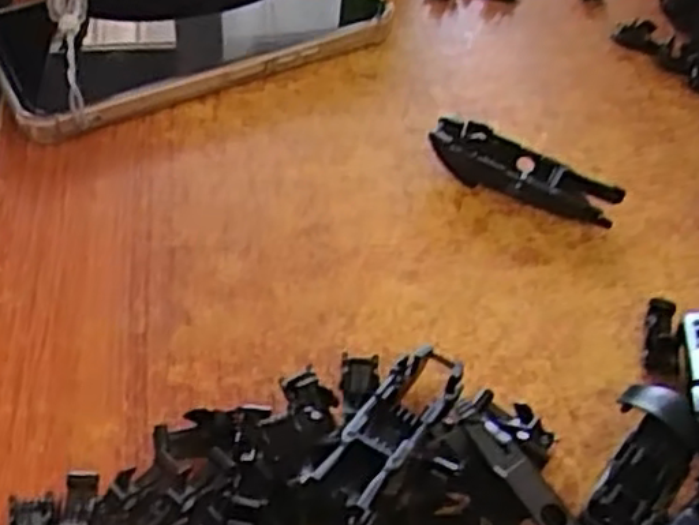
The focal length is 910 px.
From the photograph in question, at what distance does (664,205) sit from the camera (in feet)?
1.145

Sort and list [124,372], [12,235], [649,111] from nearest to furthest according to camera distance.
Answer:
[124,372] < [12,235] < [649,111]

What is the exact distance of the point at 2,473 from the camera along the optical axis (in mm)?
259

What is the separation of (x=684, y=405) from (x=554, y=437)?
3.8cm

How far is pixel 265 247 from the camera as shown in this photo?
32.0 centimetres

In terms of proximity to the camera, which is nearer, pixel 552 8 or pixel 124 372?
pixel 124 372

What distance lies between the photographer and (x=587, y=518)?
24.6cm

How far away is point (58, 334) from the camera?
0.291 meters

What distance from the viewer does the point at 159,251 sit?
31.4cm

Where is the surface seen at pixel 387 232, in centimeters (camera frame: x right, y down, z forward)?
(1.4, -1.1, 32.9)

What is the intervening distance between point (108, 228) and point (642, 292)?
0.189 m

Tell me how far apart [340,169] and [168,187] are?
66 millimetres

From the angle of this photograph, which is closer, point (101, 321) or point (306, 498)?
point (306, 498)

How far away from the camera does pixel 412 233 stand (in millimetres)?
331

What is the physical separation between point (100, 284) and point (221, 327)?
1.77 inches

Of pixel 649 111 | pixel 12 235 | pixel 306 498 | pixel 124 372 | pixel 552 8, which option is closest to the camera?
pixel 306 498

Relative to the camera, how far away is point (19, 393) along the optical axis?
0.274 m

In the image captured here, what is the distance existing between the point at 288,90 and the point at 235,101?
0.078 ft

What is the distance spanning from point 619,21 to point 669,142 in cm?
7.8

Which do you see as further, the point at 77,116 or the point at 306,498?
the point at 77,116

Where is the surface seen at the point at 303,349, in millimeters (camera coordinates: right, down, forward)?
(-15, 28, 295)

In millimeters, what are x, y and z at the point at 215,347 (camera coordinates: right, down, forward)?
(-43, 27, 291)

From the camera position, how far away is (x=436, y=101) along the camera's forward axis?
14.91 inches
